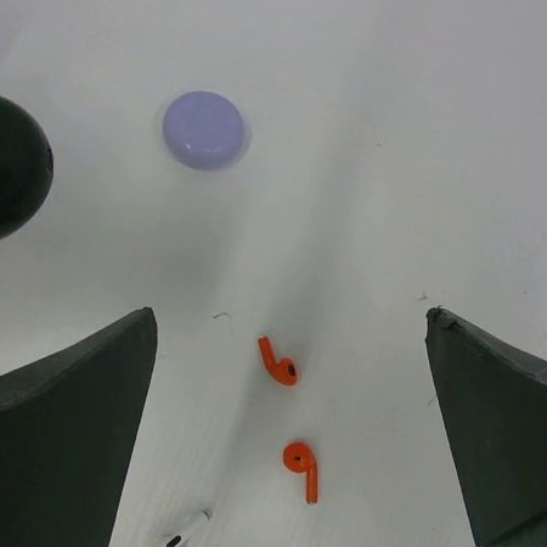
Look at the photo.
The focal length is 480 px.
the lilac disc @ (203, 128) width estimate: 5 centimetres
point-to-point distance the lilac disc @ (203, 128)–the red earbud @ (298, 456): 20 centimetres
